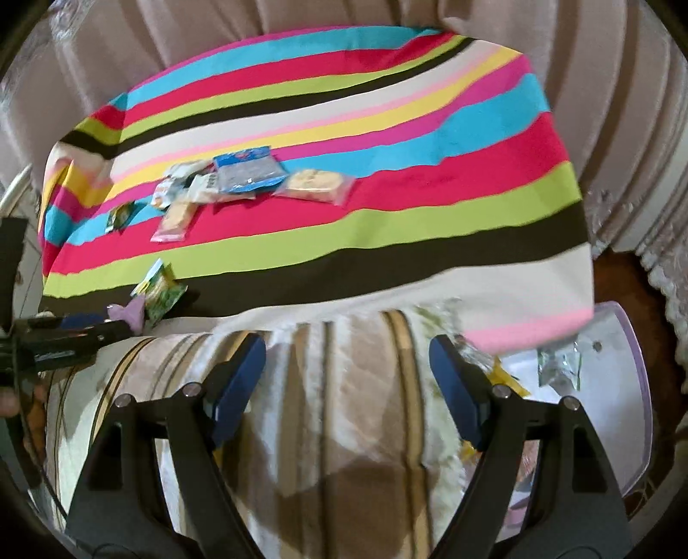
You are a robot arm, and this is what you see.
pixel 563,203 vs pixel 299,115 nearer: pixel 563,203
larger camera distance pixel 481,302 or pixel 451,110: pixel 451,110
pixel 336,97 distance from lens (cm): 40.8
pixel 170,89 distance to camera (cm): 41.2
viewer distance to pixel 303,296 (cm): 20.8
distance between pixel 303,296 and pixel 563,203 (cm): 27.2
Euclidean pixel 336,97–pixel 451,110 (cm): 22.6
